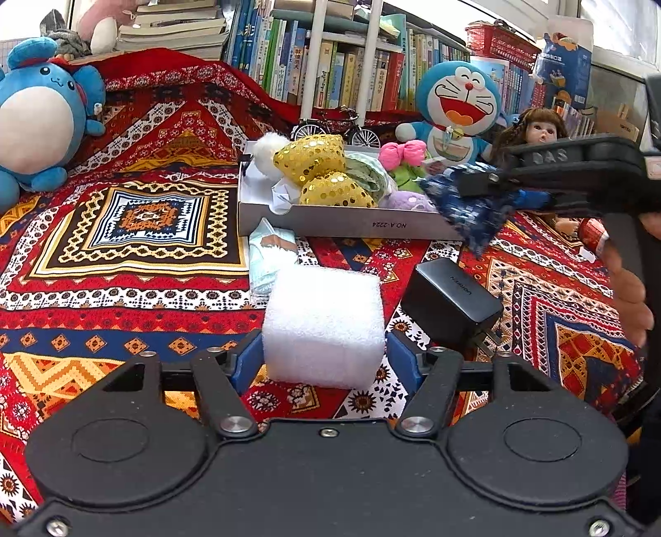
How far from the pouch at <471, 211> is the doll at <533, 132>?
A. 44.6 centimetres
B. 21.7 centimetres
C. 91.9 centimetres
A.
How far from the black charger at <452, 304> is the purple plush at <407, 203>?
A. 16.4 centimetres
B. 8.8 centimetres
A.
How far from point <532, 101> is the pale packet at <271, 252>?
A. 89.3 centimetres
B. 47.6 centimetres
A.
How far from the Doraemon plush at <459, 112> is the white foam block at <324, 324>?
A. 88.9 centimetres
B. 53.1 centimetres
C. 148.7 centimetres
B.
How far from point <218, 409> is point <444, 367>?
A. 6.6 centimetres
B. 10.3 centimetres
A.
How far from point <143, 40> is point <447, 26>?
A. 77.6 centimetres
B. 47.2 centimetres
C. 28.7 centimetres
A.
